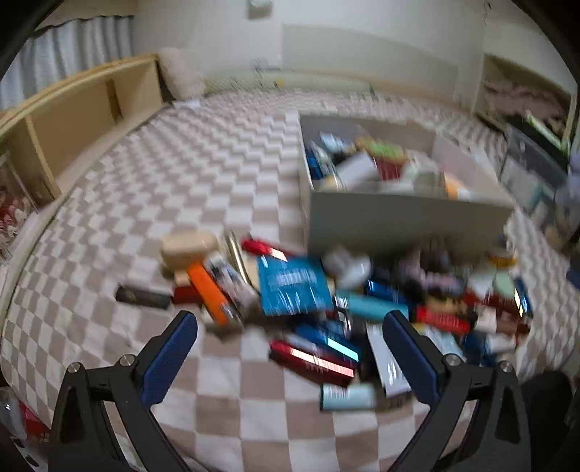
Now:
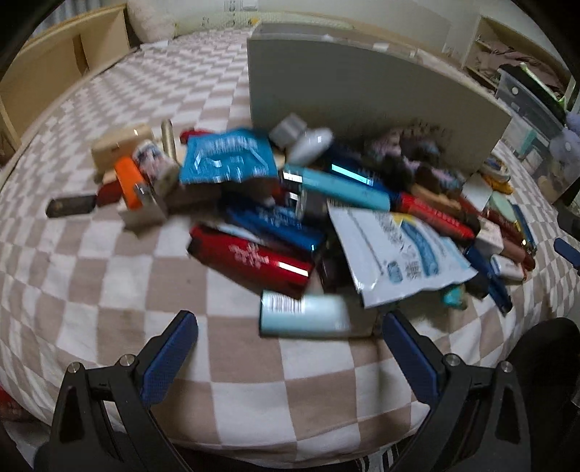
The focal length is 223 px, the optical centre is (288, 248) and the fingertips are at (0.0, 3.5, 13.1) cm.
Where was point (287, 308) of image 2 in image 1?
[339, 395]
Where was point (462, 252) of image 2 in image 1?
[459, 342]
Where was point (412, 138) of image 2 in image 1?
[430, 252]
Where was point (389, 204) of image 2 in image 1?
[408, 316]
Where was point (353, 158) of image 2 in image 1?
[384, 278]
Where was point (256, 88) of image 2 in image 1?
[314, 226]
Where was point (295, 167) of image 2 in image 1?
[343, 293]
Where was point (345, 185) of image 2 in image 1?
[378, 307]
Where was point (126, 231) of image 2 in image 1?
[209, 333]
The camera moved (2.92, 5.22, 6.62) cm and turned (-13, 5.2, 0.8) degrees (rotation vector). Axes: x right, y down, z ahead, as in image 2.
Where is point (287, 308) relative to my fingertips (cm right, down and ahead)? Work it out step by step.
Same point in image 1: (339, 395)
Lens distortion: too large to triangulate
Estimated depth: about 11.5 cm
Right of the camera = (x - centre x) * depth / focal length = (287 - 288) * 11.5 / 223 = -0.1 cm
Down from the camera = (y - centre y) * depth / focal length = (308 - 248) * 11.5 / 223 = 3.1 cm
From the fingertips = (right, down, depth) - fingertips = (-0.1, 3.1, 11.5) - (0.0, 3.5, 13.1) = (-0.1, -0.4, -1.6) cm
Between the fingers? yes
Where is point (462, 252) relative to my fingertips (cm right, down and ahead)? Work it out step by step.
Same point in image 1: (459, 342)
Lens distortion: too large to triangulate
Estimated depth: about 15.0 cm
Right of the camera: about 15.1 cm
Down from the camera: about 0.3 cm
From the fingertips = (right, down, depth) - fingertips = (15.1, 0.3, 15.0) - (0.0, 3.5, 13.1) = (15.1, -3.2, 1.9) cm
Between the fingers? no
